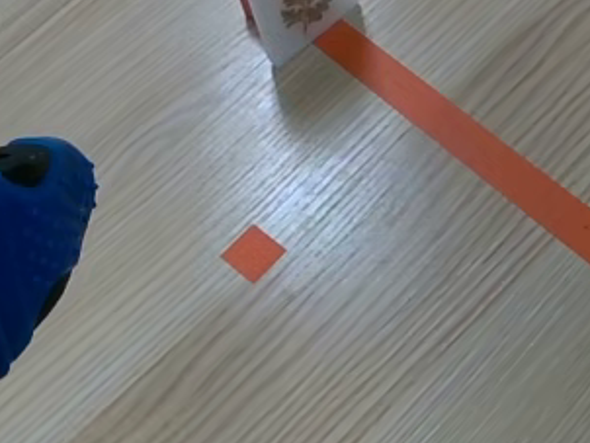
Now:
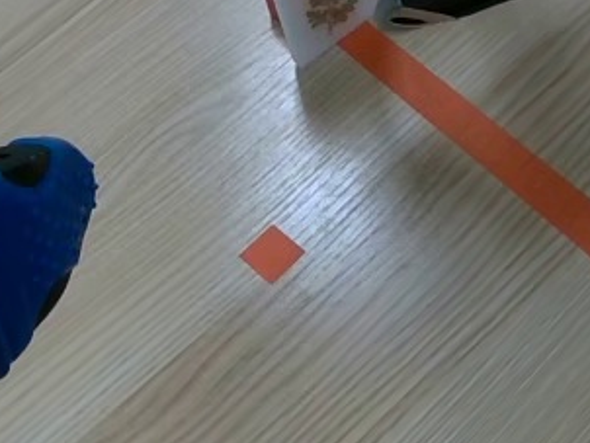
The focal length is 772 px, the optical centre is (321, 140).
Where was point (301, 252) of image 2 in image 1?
[282, 251]
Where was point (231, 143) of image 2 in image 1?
[209, 144]
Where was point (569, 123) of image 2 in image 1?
[543, 116]
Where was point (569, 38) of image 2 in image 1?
[541, 31]
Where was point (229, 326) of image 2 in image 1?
[212, 327]
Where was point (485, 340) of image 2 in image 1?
[466, 332]
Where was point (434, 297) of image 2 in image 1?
[415, 291]
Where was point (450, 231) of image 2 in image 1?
[429, 225]
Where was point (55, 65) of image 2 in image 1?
[30, 71]
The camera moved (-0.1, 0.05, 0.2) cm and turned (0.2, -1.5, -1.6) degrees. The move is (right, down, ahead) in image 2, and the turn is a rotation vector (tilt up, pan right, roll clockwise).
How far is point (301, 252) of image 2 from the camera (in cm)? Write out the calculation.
Same point in image 1: (282, 251)
Lens distortion: small
Corrected for the turn = (282, 251) rotated by (-0.2, 1.5, 1.6) degrees = (299, 253)
Parallax in x = 299 - 301 = -2 px, too small to triangulate
Depth ≈ 32.1 cm
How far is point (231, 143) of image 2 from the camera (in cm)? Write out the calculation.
Same point in image 1: (209, 144)
Lens distortion: small
Corrected for the turn = (209, 144) rotated by (-0.2, 1.5, 1.6) degrees = (229, 144)
Parallax in x = 229 - 231 = -2 px, too small to triangulate
Depth ≈ 35.2 cm
